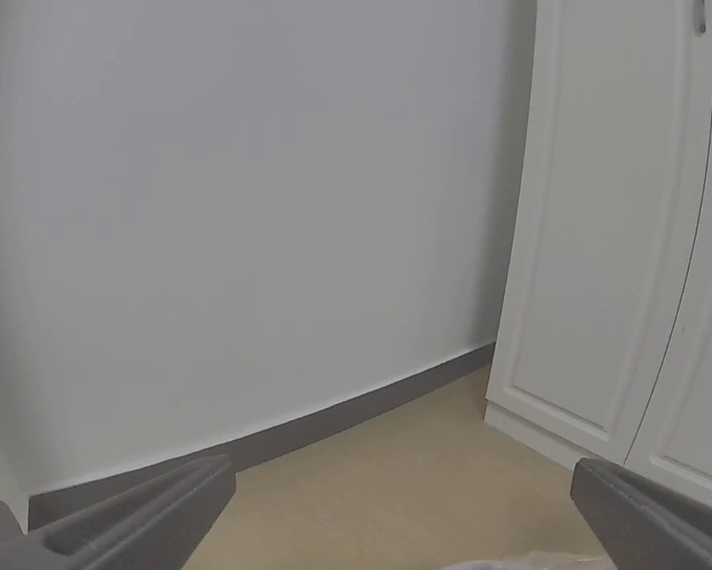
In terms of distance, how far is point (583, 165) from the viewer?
0.682 meters

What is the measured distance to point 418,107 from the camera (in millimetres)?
825

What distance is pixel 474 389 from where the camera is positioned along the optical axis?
1166mm

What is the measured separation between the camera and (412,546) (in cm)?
61.3

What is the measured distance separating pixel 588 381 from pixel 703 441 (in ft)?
0.910

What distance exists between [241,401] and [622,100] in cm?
100.0

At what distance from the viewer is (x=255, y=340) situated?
0.740m

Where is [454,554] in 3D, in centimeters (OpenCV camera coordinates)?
(17.2, 50.4, 58.9)

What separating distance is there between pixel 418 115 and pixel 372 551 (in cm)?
93.0

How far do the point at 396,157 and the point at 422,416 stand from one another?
0.704m

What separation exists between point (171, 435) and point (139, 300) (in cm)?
28.0

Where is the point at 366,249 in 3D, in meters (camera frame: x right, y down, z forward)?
(0.023, -0.081, 0.849)

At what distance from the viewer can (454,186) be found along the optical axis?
969 mm

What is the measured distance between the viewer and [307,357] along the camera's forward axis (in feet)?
2.714

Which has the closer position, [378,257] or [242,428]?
[242,428]

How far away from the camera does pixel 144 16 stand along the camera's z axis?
46.4 centimetres

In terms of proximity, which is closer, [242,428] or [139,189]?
[139,189]

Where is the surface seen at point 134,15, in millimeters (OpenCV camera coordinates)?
(-349, -406, 455)

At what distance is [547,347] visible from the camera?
0.796 m

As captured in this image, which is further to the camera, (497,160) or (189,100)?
(497,160)

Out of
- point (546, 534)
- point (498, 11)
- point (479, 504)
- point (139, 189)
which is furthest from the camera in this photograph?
point (498, 11)

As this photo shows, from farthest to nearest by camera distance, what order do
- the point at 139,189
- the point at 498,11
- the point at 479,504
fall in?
the point at 498,11 → the point at 479,504 → the point at 139,189

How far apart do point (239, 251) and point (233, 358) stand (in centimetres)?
21.3
